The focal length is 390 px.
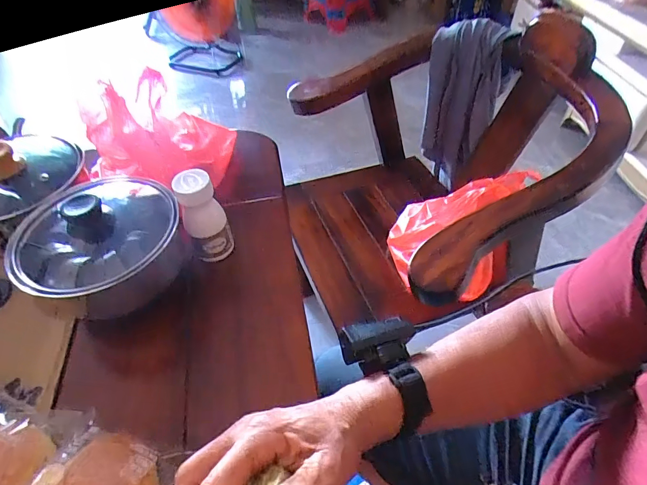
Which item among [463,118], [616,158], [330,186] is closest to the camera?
[616,158]

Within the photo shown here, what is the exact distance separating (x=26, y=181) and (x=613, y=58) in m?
1.48

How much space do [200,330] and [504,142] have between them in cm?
65.9

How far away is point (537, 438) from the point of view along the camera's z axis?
1.563 feet

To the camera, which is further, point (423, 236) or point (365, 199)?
point (365, 199)

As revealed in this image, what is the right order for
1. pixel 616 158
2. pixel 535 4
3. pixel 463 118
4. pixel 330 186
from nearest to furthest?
pixel 616 158 < pixel 463 118 < pixel 330 186 < pixel 535 4

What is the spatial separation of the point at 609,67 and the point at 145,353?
1.40m

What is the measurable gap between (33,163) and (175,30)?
2213mm

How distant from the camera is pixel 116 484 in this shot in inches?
11.72

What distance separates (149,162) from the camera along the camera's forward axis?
52.9cm

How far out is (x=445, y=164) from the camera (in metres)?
0.87

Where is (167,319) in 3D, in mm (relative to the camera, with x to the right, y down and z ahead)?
(-202, 99, 511)

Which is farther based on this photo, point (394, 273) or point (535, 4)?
point (535, 4)

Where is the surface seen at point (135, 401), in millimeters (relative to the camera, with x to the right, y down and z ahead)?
(-243, 206, 509)

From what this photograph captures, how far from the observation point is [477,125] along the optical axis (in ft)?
2.61

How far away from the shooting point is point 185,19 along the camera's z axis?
212.6 cm

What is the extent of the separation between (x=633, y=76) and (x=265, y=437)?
1404 mm

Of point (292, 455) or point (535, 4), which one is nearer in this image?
point (292, 455)

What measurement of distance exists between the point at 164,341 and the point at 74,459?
221mm

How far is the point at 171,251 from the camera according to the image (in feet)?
1.52

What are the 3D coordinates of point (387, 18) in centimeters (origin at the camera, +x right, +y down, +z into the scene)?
(22.8, -79.2, 139.4)

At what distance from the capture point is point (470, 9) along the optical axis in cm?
157.9

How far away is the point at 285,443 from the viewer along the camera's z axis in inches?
10.62
